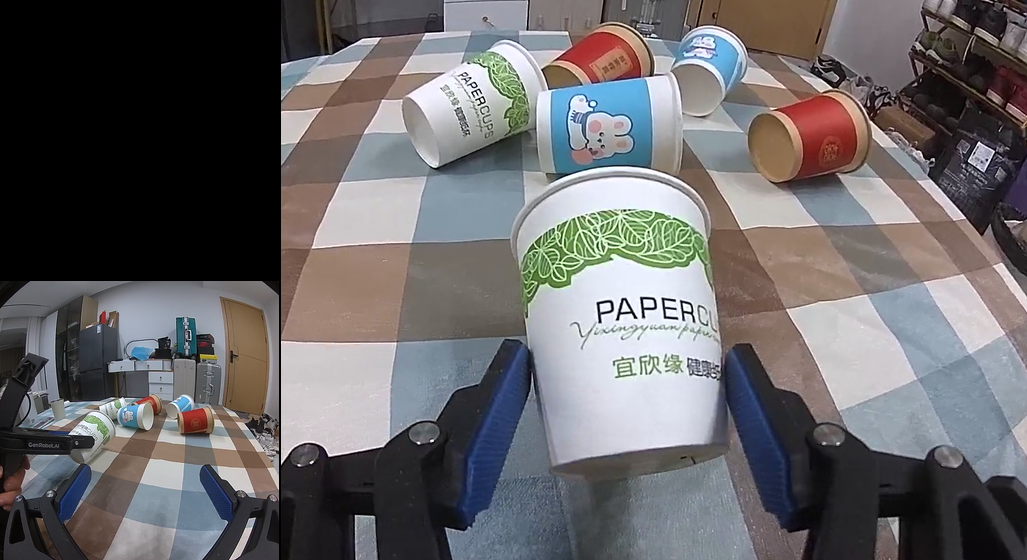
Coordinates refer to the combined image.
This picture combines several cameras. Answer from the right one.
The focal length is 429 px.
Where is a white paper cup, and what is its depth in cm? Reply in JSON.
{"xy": [620, 311], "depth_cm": 10.4}
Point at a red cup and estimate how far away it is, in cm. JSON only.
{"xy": [811, 137], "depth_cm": 28.4}
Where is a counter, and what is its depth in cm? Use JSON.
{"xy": [291, 304], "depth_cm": 16.2}
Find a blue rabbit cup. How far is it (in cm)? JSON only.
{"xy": [610, 134], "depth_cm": 23.9}
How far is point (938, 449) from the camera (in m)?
0.06
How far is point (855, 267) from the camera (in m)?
0.26
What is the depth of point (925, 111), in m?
1.56
